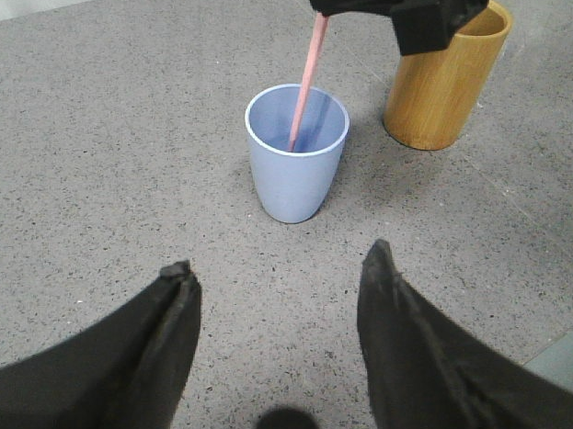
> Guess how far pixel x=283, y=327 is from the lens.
35.0 centimeters.
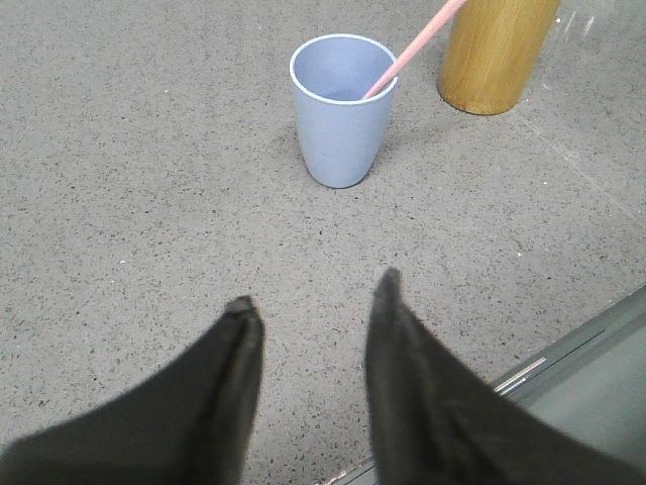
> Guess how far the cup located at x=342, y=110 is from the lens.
33.6 centimeters.
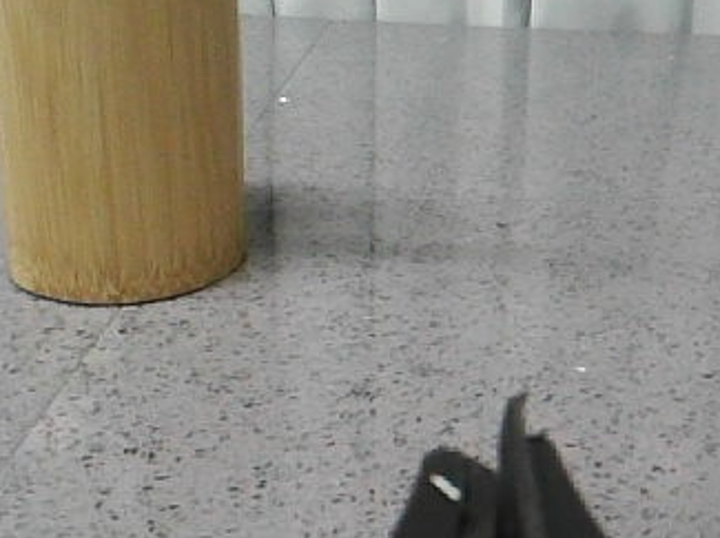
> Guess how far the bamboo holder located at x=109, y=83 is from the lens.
33.7 centimeters.
